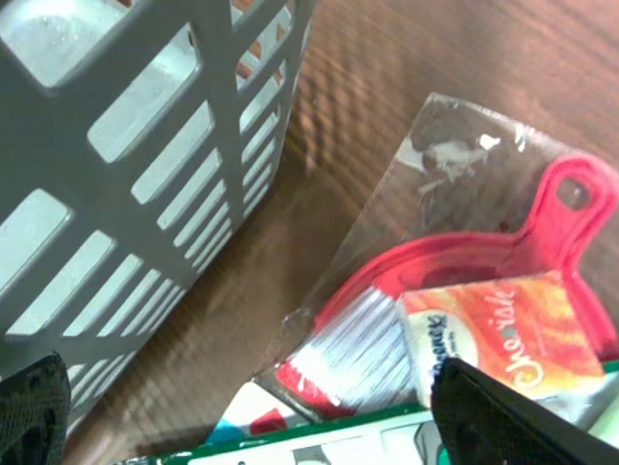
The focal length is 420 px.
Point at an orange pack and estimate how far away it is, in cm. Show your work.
Location: (497, 323)
Opposite edges: (410, 354), (582, 329)
Span in pixels = sqrt((582 - 410)^2 + (354 - 329)^2) = 174 px
Real span ≈ 7.8 cm
Distance = focal length * real span / span in pixels = 420 * 7.8 / 174 = 18.8 cm
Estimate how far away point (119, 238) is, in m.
0.124
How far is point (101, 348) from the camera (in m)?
0.173
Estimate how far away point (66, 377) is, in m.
0.096
